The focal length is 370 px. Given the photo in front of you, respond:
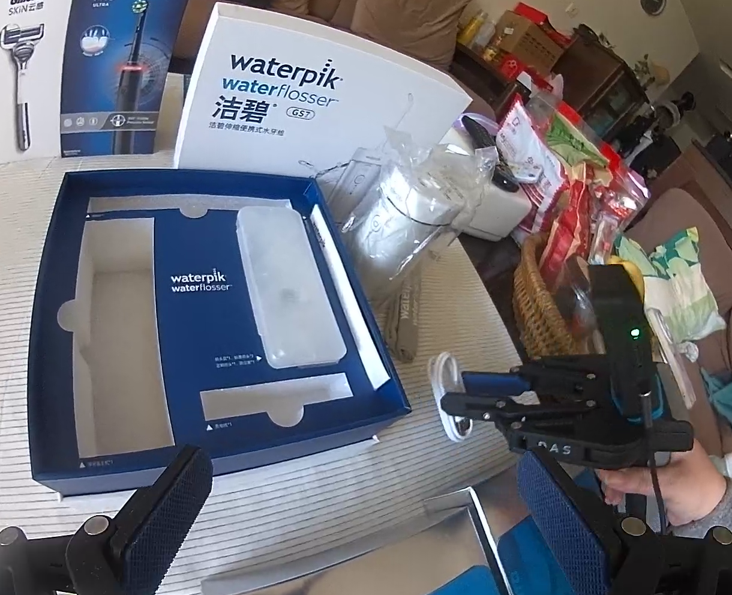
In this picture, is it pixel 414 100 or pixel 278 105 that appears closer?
pixel 278 105

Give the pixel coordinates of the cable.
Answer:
(447, 382)

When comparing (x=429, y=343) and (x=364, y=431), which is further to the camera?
(x=429, y=343)

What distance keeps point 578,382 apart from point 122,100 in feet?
1.565

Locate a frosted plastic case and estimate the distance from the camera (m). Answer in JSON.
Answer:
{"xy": [289, 287], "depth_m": 0.218}

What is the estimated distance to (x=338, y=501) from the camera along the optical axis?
0.743 ft

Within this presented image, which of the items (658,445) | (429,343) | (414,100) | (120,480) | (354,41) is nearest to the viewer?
(120,480)

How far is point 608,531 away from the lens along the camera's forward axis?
0.057 metres

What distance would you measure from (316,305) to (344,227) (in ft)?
0.249

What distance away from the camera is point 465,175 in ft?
0.762

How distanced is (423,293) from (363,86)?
0.235m

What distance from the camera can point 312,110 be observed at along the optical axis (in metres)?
0.229

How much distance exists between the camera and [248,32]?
16.3 centimetres

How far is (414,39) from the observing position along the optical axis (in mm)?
1318

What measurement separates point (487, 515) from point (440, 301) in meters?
0.244

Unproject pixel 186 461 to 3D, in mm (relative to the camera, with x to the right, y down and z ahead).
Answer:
(-50, 44, 87)

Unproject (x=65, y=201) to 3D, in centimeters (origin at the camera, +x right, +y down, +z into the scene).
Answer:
(-18.9, -6.7, 17.1)

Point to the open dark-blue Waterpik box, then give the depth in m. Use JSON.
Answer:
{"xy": [205, 323], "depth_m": 0.185}

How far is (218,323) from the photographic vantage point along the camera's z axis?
0.618 ft

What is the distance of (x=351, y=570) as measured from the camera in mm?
153
